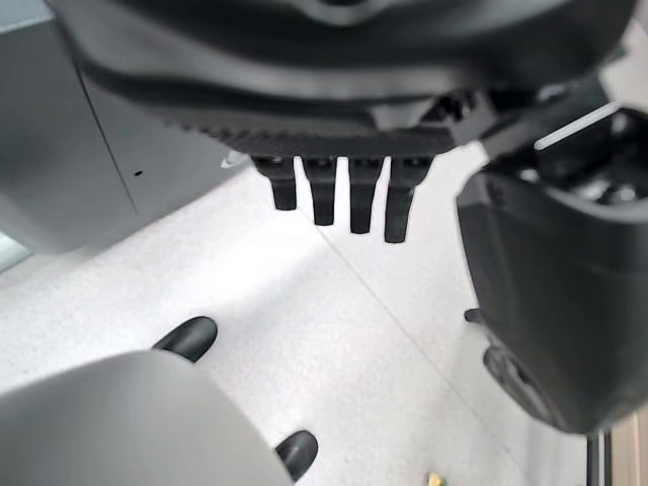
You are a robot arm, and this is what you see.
In the real scene, the surface at (x=509, y=246) and the surface at (x=558, y=347) are separated by 2.4 cm, point to point.
The estimated distance from the surface at (x=509, y=325) to the surface at (x=470, y=220) is 2.7 cm.
From the viewpoint of this photo, the surface at (x=265, y=56) is 5.3 cm away.
When the surface at (x=470, y=220) and the surface at (x=499, y=427) are compared by camera distance, the farther is the surface at (x=499, y=427).
The surface at (x=585, y=170) has a depth from the camera of 5.7 cm.
The straight-line distance between the surface at (x=499, y=427) and the surface at (x=265, y=56) is 89.1 cm.
